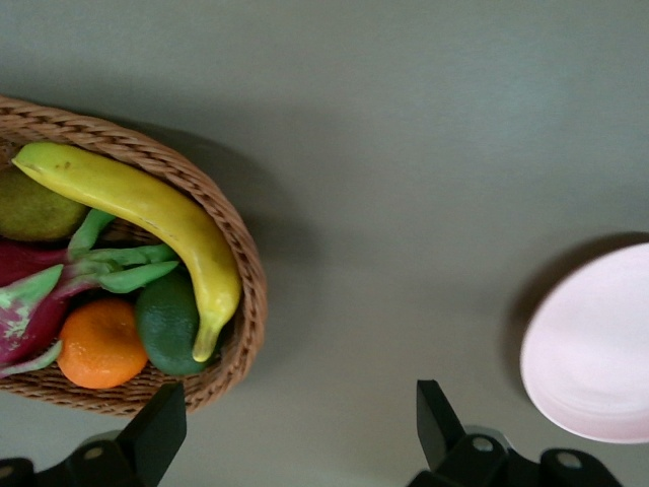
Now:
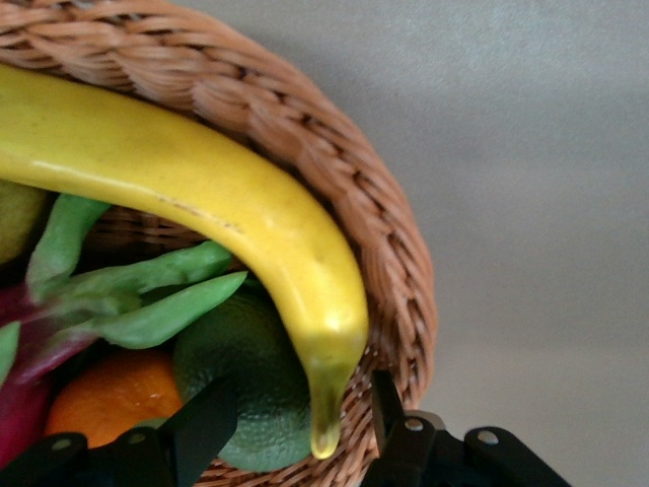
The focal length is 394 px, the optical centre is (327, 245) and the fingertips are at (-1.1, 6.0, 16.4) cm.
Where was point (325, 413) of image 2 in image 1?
[203, 338]
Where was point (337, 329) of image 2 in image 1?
[219, 297]
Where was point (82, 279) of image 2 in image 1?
[95, 252]
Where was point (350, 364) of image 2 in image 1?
[223, 317]
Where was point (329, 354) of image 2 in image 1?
[212, 309]
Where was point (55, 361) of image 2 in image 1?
[73, 291]
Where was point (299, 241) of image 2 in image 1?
[206, 249]
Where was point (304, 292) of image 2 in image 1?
[205, 275]
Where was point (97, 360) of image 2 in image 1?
[95, 299]
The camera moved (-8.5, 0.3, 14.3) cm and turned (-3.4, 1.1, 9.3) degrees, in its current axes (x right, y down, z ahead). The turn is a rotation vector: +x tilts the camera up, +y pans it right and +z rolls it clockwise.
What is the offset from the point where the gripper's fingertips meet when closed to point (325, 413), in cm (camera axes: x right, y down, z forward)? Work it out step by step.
Match in image 1: (203, 338)
Lens distortion: small
With the camera's turn undone = (203, 338) rotated by (3.4, -1.1, -9.3) degrees = (211, 333)
Shift in x = 211 - 325 = -114 px
Pixels from centre = 211 - 327 = -116 px
Depth = (focal length * move right - pixels from centre * move ahead) / shift = (394 * (-8.5) - (-116) * 14.3) / (-114) = (-3349 - (-1658.8)) / (-114) = -1690.2 / (-114) = 14.8 cm
Right of the camera = (x - centre x) * depth / focal length = (325 - 327) * 14.8 / 394 = -0.1 cm
Down from the camera = (y - centre y) * depth / focal length = (413 - 245) * 14.8 / 394 = 6.3 cm
Offset = (right, down, depth) - fingertips = (-0.1, 6.3, 14.8) - (-1.1, 6.0, 16.4) = (1.0, 0.3, -1.6) cm
Between the fingers? yes
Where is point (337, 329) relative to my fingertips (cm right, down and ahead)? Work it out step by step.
Match in image 1: (219, 297)
Lens distortion: small
With the camera's turn undone = (219, 297) rotated by (3.4, -1.1, -9.3) degrees = (220, 291)
Shift in x = 220 - 337 = -117 px
Pixels from centre = 220 - 327 = -107 px
Depth = (focal length * move right - pixels from centre * move ahead) / shift = (394 * (-8.5) - (-107) * 14.3) / (-117) = (-3349 - (-1530.1)) / (-117) = -1818.9 / (-117) = 15.5 cm
Right of the camera = (x - centre x) * depth / focal length = (337 - 327) * 15.5 / 394 = 0.4 cm
Down from the camera = (y - centre y) * depth / focal length = (329 - 245) * 15.5 / 394 = 3.3 cm
Offset = (right, down, depth) - fingertips = (0.4, 3.3, 15.5) - (-1.1, 6.0, 16.4) = (1.5, -2.7, -0.9) cm
Between the fingers? no
